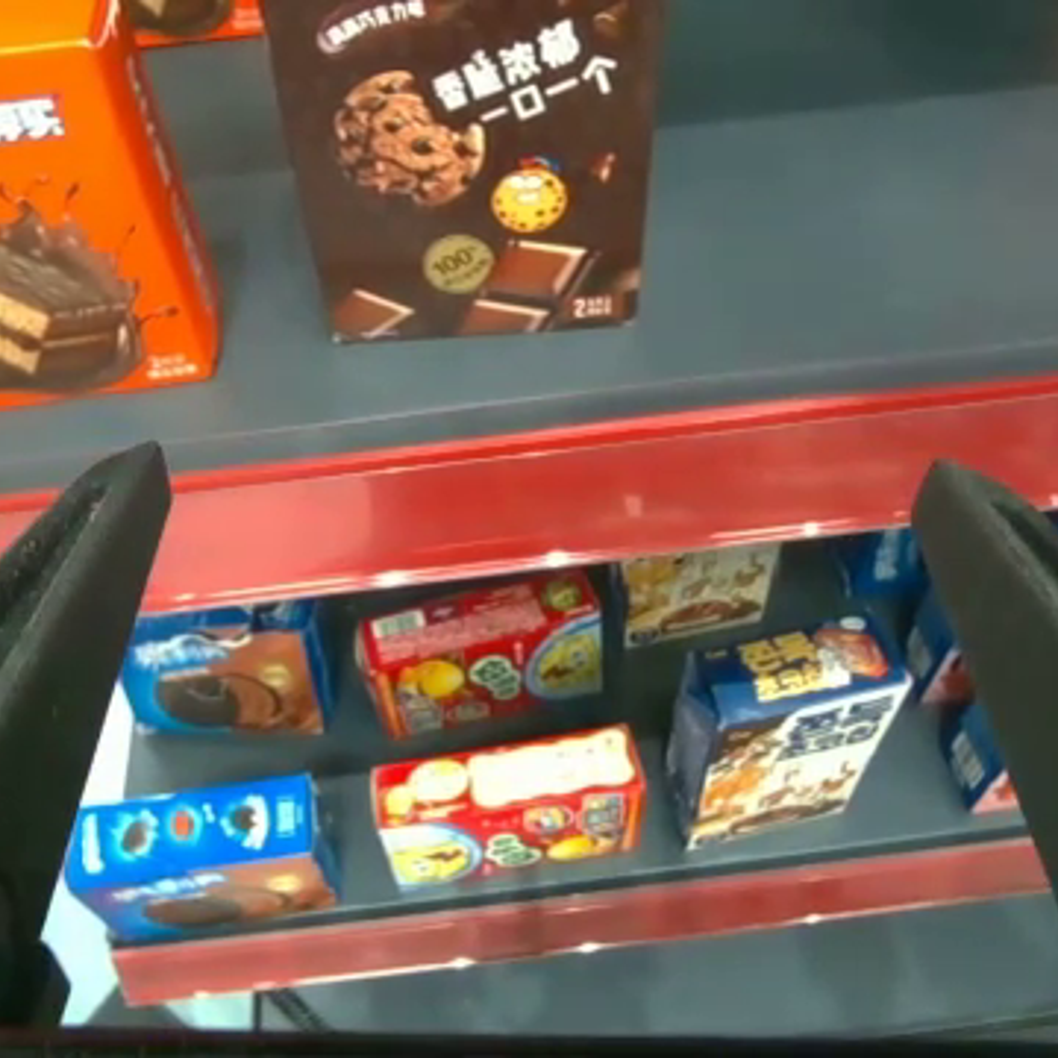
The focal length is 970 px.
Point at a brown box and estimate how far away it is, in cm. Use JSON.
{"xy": [468, 104], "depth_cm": 20.5}
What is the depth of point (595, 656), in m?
0.569
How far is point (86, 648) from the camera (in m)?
0.102
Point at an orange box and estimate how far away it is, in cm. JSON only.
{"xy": [501, 809], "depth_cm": 49.1}
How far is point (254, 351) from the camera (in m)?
0.256
